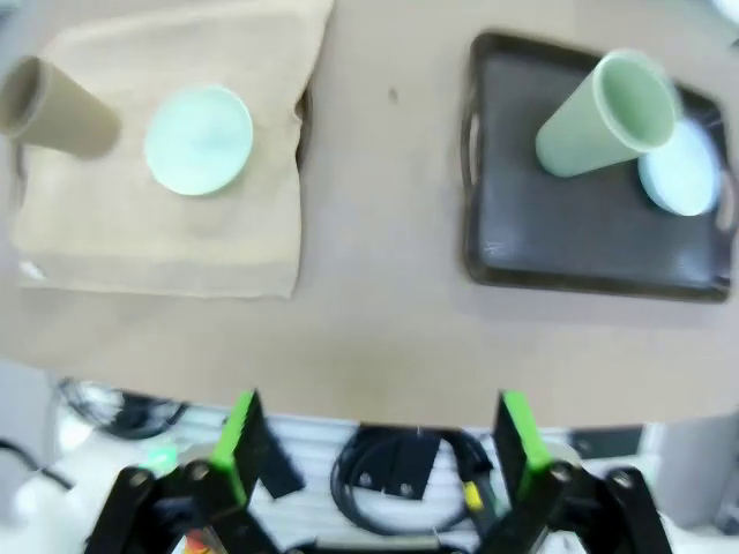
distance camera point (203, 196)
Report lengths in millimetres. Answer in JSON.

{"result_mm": 419}

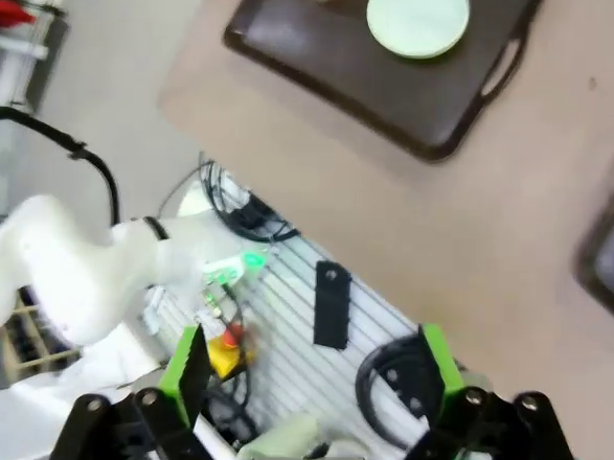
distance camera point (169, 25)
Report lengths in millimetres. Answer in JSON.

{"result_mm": 1906}

